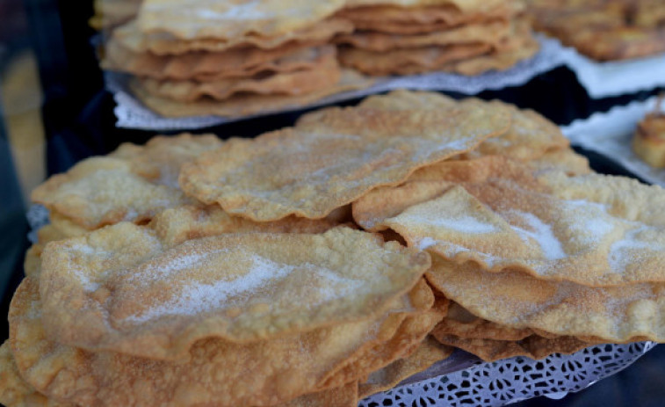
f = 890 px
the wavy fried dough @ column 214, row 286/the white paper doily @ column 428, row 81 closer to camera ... the wavy fried dough
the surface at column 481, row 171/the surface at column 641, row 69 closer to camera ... the surface at column 481, row 171
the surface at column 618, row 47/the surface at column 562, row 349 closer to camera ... the surface at column 562, row 349
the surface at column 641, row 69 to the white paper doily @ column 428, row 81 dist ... 22.3 cm
